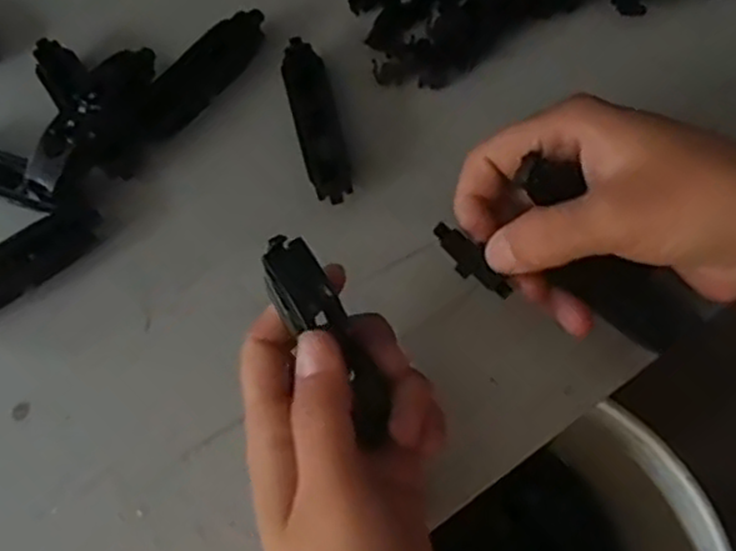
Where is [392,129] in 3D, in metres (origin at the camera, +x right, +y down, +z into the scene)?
(0.012, -0.068, 0.351)

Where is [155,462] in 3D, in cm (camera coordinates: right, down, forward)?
(-8.7, 7.6, 31.4)

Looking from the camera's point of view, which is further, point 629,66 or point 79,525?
point 629,66

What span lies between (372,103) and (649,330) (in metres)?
0.161

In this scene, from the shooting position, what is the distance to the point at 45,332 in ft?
1.077

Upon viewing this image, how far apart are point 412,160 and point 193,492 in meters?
0.172

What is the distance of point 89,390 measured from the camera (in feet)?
1.053

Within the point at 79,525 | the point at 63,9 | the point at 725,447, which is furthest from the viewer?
the point at 725,447

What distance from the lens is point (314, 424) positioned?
0.770 ft

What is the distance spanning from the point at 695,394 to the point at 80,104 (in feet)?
1.475

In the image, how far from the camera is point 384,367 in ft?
0.886

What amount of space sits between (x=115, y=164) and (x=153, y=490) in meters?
0.141

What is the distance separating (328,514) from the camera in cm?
22.7

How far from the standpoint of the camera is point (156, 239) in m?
0.341

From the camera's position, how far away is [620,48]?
35.6 cm

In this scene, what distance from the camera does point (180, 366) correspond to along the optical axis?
325mm

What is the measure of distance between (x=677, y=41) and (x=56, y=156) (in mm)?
285

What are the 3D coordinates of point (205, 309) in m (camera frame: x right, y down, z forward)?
(-0.071, 0.015, 0.332)

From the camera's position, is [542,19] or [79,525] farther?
[542,19]

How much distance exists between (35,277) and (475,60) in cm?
22.3

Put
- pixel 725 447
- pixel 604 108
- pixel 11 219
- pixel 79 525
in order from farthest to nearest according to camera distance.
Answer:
pixel 725 447 > pixel 11 219 > pixel 79 525 > pixel 604 108

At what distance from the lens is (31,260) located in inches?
12.96

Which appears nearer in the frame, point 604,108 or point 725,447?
point 604,108
